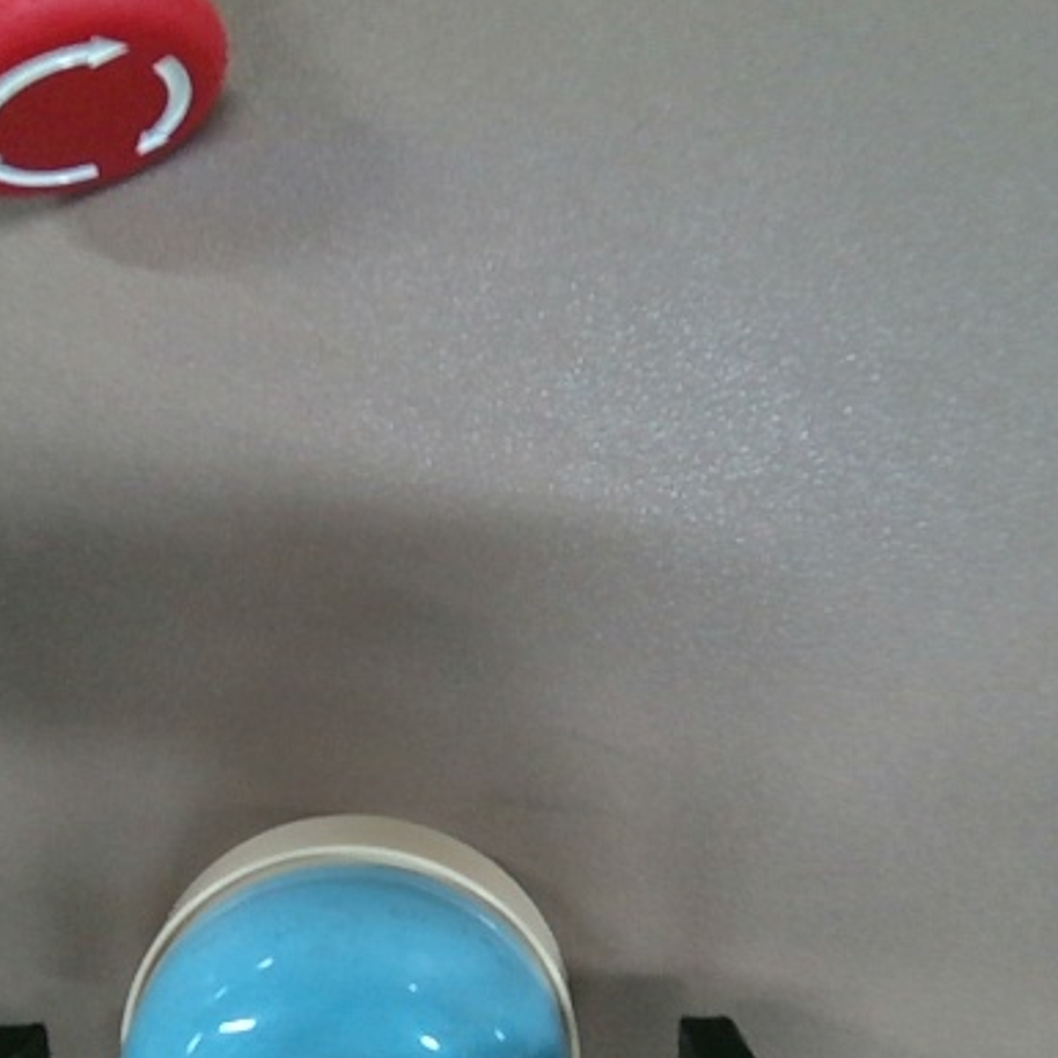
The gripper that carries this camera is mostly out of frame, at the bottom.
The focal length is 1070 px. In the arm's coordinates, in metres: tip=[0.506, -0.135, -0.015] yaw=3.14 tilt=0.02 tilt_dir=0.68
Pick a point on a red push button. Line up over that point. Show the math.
Red push button: at (28, 92)
Going straight down, the gripper lands at: (364, 1039)
Gap right in the picture ~ -0.031 m
Gap up in the picture ~ 0.126 m
Picture right, in the arm's axes = (cos(yaw), sin(yaw)) = (cos(3.14), sin(3.14)) = (-1.000, 0.002)
Picture up, in the arm's axes = (-sin(yaw), cos(yaw)) = (-0.002, -1.000)
Move = gap right * picture right + gap up * picture up = -0.031 * (-1.000, 0.002) + 0.126 * (-0.002, -1.000) = (0.031, -0.126) m
New position = tip + move = (0.506, -0.135) + (0.031, -0.126) = (0.537, -0.261) m
Length of the move = sqrt(0.031**2 + (-0.126)**2) = 0.130 m
Lined up before the move (within 0.02 m)? 0.130 >= 0.02, so no
